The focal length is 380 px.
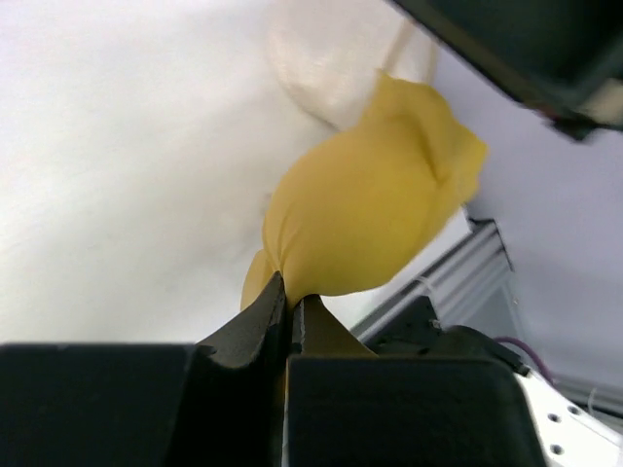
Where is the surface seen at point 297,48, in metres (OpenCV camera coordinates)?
(-0.012, -0.180, 0.362)

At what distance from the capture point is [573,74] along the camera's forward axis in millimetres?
75

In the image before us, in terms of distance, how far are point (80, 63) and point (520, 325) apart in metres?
0.661

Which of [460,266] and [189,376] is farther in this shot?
[460,266]

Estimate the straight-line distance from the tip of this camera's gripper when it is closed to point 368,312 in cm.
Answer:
30.7

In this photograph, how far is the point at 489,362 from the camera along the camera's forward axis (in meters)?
0.034

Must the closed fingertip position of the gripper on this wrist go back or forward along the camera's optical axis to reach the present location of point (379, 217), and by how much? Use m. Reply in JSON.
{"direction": "back", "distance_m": 0.034}

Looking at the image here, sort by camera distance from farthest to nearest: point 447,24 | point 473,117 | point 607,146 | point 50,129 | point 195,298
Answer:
point 473,117, point 607,146, point 195,298, point 50,129, point 447,24

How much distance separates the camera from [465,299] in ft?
1.738

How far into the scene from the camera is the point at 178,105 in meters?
0.333

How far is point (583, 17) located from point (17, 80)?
0.339 m

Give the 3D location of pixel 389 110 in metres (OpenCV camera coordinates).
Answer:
(0.026, -0.041, 0.124)

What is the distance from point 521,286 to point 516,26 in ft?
1.984

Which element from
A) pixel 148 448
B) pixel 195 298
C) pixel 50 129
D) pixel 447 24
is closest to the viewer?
pixel 148 448

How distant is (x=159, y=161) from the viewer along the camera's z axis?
323 millimetres

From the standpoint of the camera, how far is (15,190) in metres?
0.269

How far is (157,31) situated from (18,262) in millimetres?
218

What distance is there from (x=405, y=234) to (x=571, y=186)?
0.461 metres

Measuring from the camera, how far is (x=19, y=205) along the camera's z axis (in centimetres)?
27.0

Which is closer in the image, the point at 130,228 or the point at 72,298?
the point at 72,298

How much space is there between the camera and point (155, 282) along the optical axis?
0.317 meters

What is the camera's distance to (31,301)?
271mm

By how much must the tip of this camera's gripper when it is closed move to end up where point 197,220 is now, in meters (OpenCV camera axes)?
(-0.094, -0.032, 0.189)

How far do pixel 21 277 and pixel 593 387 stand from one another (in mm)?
721

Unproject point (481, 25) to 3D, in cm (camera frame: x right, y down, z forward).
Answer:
(3.6, -4.4, 7.9)

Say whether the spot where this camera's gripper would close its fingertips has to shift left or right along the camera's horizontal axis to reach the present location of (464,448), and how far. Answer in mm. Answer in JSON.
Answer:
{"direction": "right", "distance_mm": 18}

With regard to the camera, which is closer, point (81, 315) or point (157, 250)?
point (81, 315)
